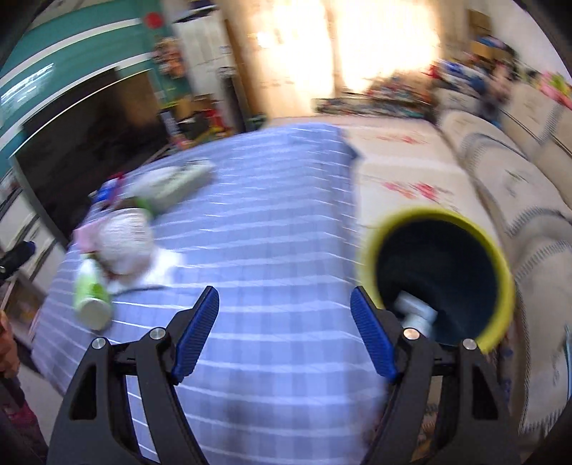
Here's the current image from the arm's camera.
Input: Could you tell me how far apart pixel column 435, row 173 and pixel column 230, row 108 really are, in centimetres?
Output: 207.2 cm
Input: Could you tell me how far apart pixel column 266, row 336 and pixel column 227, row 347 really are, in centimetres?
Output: 3.5 cm
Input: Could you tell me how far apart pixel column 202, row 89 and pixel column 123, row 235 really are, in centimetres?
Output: 252.0 cm
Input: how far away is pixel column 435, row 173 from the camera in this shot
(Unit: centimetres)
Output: 107.8 cm
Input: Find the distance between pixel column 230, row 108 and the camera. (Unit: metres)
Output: 2.080 m
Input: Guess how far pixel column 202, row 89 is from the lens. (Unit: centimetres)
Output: 196.9 cm
